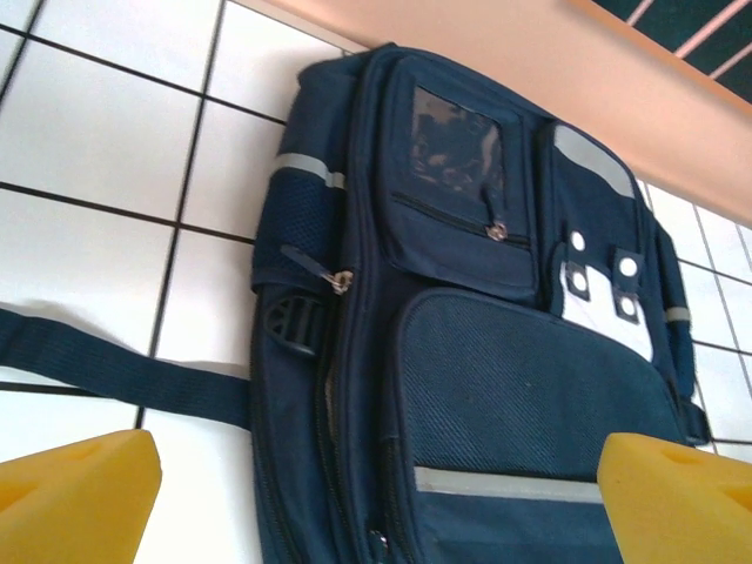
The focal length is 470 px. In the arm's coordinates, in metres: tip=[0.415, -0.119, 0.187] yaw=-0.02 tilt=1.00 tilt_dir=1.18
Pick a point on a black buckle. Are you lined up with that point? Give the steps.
Black buckle: at (296, 320)
Where the gripper would land, going straight down: (210, 482)
Offset right in the image ≈ 0.026 m
Offset up in the image ≈ 0.080 m
Image right, in the arm's axes = (cos(yaw), sin(yaw)) = (cos(-0.02), sin(-0.02)) = (1.000, -0.020)
Image up, in the arm's axes = (-sin(yaw), cos(yaw)) = (0.020, 1.000)
Move = offset right × image right + offset up × image up = 0.026 × (1.000, -0.020) + 0.080 × (0.020, 1.000) = (0.028, 0.079) m
Goal = tip + move = (0.415, -0.119) + (0.028, 0.079) = (0.443, -0.040) m
Length of the move = √(0.028² + 0.079²) = 0.084 m
Lined up (within 0.02 m)? 0.084 ≥ 0.02, so no
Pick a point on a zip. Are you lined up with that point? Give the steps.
Zip: at (495, 232)
Where the gripper would land, going straight down: (210, 482)
Offset right in the image ≈ 0.146 m
Offset up in the image ≈ 0.152 m
Image right, in the arm's axes = (cos(yaw), sin(yaw)) = (cos(-0.02), sin(-0.02)) = (1.000, -0.020)
Image up, in the arm's axes = (-sin(yaw), cos(yaw)) = (0.020, 1.000)
Move = offset right × image right + offset up × image up = 0.146 × (1.000, -0.020) + 0.152 × (0.020, 1.000) = (0.149, 0.149) m
Goal = tip + move = (0.415, -0.119) + (0.149, 0.149) = (0.564, 0.030) m
Length of the move = √(0.149² + 0.149²) = 0.211 m
Lined up (within 0.02 m)? 0.211 ≥ 0.02, so no
